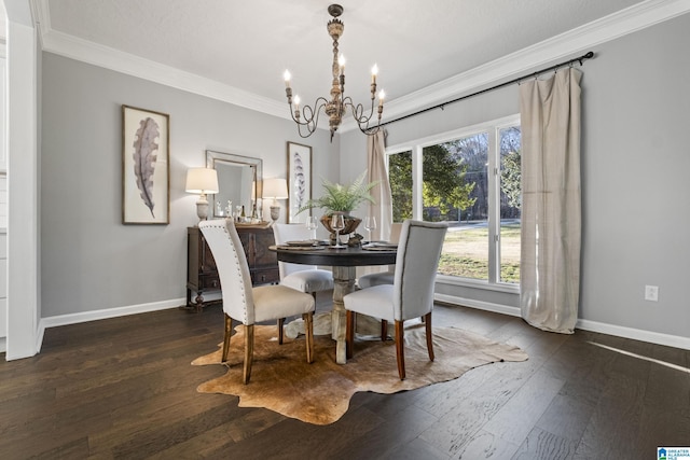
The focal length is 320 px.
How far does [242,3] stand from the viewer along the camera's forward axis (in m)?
2.45

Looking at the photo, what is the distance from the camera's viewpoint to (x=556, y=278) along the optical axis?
2879 mm

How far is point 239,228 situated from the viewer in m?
3.60

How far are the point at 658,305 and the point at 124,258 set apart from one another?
4.81m

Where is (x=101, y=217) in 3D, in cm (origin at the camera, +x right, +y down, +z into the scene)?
(-241, -13, 317)

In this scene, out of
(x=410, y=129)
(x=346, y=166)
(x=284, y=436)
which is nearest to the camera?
(x=284, y=436)

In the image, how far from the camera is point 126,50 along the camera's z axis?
314 centimetres

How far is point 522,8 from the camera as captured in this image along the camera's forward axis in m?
2.51

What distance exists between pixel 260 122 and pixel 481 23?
2.83 m

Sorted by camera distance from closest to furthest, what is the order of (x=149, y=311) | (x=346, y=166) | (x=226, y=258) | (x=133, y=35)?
(x=226, y=258), (x=133, y=35), (x=149, y=311), (x=346, y=166)

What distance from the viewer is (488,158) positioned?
3.57 meters

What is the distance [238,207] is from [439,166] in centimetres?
261

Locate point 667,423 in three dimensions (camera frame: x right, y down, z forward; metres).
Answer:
(1.51, 0.91, 1.50)

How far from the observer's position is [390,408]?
1632mm

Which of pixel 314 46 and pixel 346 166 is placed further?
pixel 346 166

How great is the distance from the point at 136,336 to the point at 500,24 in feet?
13.3

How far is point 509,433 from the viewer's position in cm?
144

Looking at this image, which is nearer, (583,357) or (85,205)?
(583,357)

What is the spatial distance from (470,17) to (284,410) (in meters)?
3.14

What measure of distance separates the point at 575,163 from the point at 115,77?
14.6 feet

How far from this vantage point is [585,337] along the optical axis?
265 centimetres

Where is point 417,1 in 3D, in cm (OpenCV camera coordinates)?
(55, -174, 243)

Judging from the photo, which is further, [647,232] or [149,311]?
[149,311]
